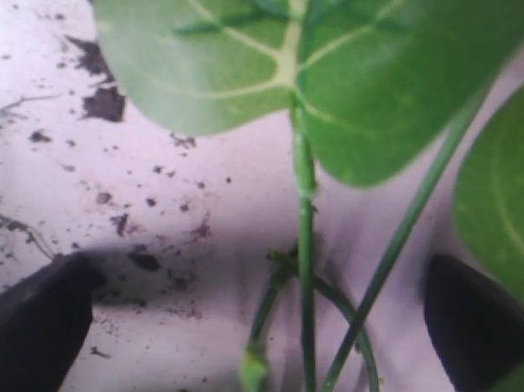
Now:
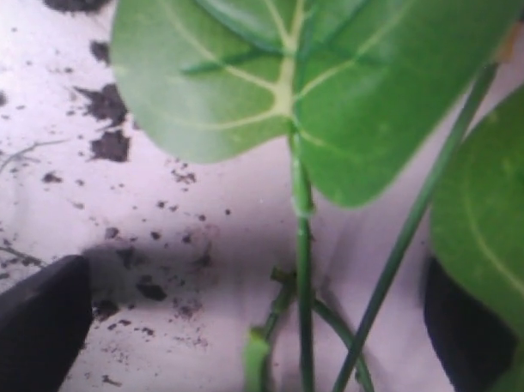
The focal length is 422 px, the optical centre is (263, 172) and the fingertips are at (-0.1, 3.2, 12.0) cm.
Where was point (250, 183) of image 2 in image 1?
[253, 150]
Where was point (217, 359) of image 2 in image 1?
[211, 333]
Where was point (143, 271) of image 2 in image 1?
[137, 240]
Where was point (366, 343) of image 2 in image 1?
[367, 318]
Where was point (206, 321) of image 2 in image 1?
[201, 293]
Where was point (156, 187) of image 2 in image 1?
[153, 151]
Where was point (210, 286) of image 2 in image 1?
[207, 257]
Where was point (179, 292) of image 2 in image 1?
[174, 262]
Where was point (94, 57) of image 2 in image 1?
[88, 2]
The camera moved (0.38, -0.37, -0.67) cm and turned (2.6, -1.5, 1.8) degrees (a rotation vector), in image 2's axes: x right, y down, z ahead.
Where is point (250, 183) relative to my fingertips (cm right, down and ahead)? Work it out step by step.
Same point in image 1: (253, 150)
Lens distortion: small
Corrected for the turn = (253, 150) rotated by (-2.6, 1.5, -1.8) degrees = (264, 169)
Parallax in x = 264 - 250 = 14 px
Pixels from centre = 264 - 263 = 1 px
Depth = (focal length × move right - pixels from centre × move ahead) / parallax = (422 × 0.38 - 1 × (-0.67)) / 14 = (160.36 - (-0.67)) / 14 = 161.03 / 14 = 11.5 cm
Right of the camera = (x - centre x) × depth / focal length = (250 - 263) × 11.5 / 422 = -0.4 cm
Down from the camera = (y - centre y) × depth / focal length = (183 - 172) × 11.5 / 422 = 0.3 cm
From the fingertips = (right, down, depth) - fingertips = (-0.4, 0.3, 11.5) - (-0.1, 3.2, 12.0) = (-0.3, -2.9, -0.5) cm
Is that point where the fingertips would close? no
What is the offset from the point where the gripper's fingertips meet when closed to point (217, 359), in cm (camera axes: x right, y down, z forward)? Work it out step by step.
Same point in image 1: (211, 333)
Lens distortion: small
Corrected for the turn = (211, 333) rotated by (-2.6, 1.5, -1.8) degrees = (227, 356)
Parallax in x = 227 - 217 = 10 px
Pixels from centre = 227 - 263 = -36 px
Depth = (focal length × move right - pixels from centre × move ahead) / parallax = (422 × 0.38 - (-36) × (-0.67)) / 10 = (160.36 - 24.12) / 10 = 136.24 / 10 = 13.6 cm
Right of the camera = (x - centre x) × depth / focal length = (217 - 263) × 13.6 / 422 = -1.5 cm
Down from the camera = (y - centre y) × depth / focal length = (359 - 172) × 13.6 / 422 = 6.0 cm
From the fingertips = (right, down, depth) - fingertips = (-1.5, 6.0, 13.6) - (-0.1, 3.2, 12.0) = (-1.4, 2.8, 1.6) cm
Is that point where the fingertips would close? no
